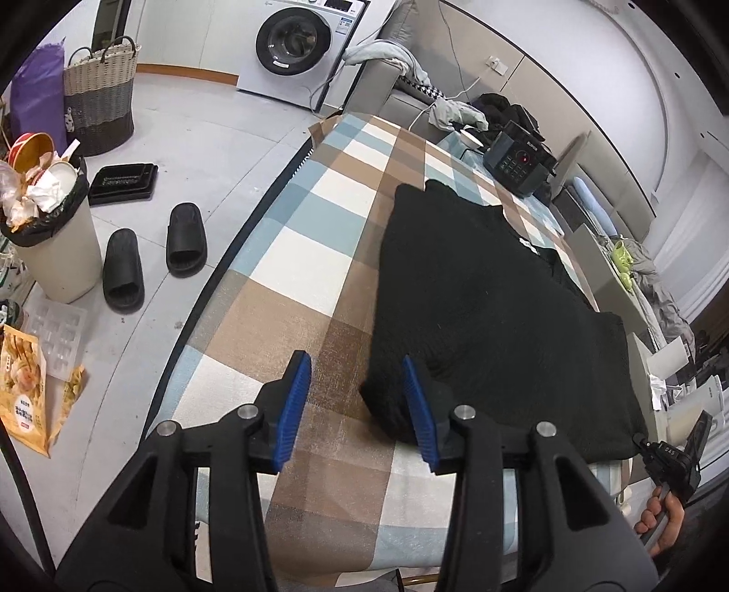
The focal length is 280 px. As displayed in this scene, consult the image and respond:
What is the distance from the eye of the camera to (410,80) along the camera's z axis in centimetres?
143.1

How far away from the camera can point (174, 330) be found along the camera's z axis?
2.032 feet

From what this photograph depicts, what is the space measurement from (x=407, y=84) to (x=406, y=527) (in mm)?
1988

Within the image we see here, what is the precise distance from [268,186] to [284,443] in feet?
3.912

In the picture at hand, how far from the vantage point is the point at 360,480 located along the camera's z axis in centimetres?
15.4

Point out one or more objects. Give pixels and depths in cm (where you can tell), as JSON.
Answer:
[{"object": "checked table cover", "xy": [292, 255], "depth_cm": 24.3}, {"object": "black knit garment", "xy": [492, 292]}, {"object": "washing machine", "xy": [296, 46]}, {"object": "full bin", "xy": [55, 228]}, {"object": "dark appliance", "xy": [520, 164], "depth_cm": 96.7}, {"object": "basket", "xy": [100, 100]}]

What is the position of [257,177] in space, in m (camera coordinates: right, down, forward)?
(-0.438, -0.484, 1.110)

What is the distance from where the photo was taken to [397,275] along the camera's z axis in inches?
10.08

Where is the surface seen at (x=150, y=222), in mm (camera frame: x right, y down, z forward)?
(-714, -227, 761)

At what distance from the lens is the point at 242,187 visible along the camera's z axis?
1.039 meters

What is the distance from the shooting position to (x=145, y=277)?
655 mm

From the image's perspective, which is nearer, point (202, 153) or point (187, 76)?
point (202, 153)

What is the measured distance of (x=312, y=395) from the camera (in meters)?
0.179

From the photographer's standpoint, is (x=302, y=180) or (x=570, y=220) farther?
(x=570, y=220)

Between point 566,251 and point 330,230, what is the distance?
29.29 inches

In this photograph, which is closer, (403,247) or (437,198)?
(403,247)

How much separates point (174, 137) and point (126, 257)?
34.64 inches

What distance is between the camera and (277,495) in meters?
0.129
